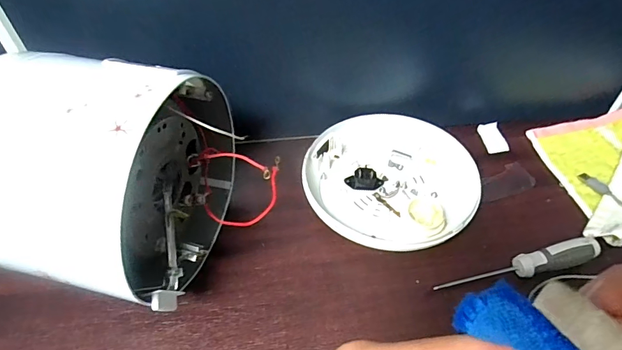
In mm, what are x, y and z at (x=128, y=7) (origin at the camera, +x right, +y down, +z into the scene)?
(-224, -206, 493)

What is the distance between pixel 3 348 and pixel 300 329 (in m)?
0.283

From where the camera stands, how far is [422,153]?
528mm

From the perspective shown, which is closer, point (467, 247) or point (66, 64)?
point (66, 64)

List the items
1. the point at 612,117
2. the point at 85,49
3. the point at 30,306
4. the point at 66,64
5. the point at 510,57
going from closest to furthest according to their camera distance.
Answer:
the point at 66,64 < the point at 30,306 < the point at 85,49 < the point at 612,117 < the point at 510,57

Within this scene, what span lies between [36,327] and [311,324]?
0.272 metres

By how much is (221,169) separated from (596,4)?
1.750 feet

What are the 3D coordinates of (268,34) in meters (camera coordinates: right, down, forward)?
(-0.064, -0.212, 0.605)

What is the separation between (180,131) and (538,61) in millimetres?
532

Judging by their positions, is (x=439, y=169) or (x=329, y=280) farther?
(x=439, y=169)

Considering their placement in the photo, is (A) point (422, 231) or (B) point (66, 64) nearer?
(B) point (66, 64)

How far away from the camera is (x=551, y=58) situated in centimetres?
59.2

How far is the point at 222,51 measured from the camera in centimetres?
58.0

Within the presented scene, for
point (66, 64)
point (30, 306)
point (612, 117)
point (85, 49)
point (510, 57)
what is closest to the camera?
point (66, 64)

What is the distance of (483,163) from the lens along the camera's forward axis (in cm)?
53.1

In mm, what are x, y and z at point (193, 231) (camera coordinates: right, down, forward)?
(-129, 63, 439)

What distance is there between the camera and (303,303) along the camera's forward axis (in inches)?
15.75

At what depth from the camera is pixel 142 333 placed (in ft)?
1.259

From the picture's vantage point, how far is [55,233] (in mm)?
325

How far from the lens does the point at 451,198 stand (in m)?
0.469

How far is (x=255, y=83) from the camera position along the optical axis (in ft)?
2.007

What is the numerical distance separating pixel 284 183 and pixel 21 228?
10.83 inches

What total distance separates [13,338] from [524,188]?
58.6 cm
